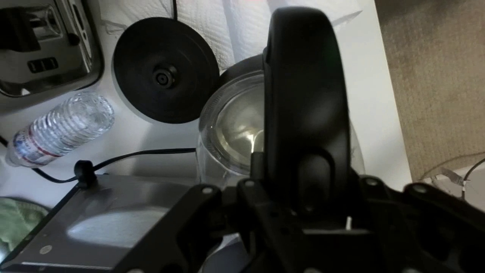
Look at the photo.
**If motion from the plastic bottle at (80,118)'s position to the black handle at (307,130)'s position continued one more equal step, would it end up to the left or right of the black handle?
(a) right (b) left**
(a) right

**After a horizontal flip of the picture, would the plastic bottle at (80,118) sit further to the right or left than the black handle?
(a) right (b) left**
(a) right

